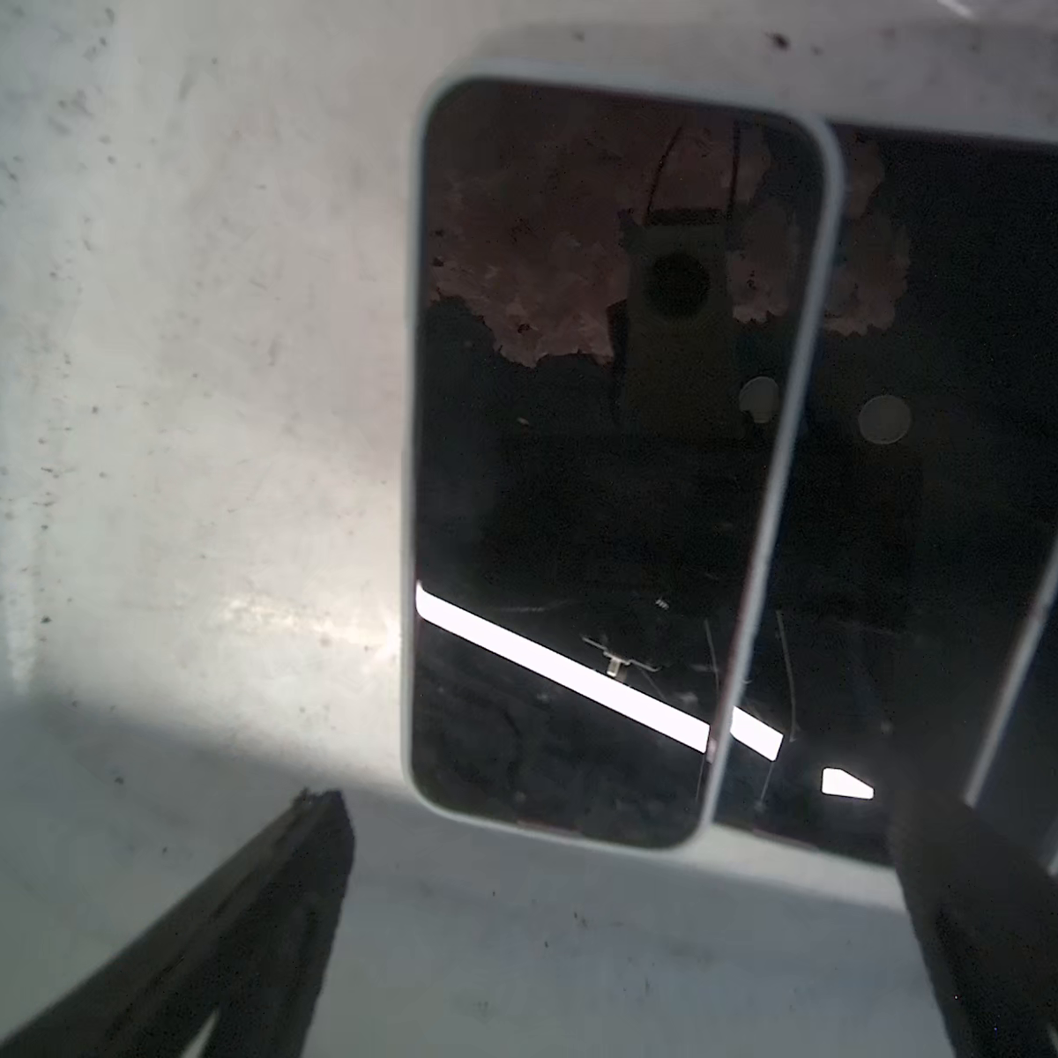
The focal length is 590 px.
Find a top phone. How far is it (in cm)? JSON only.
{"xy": [609, 459], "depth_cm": 12.1}
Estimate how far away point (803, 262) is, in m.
0.110
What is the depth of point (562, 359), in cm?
11.5
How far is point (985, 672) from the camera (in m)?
0.137
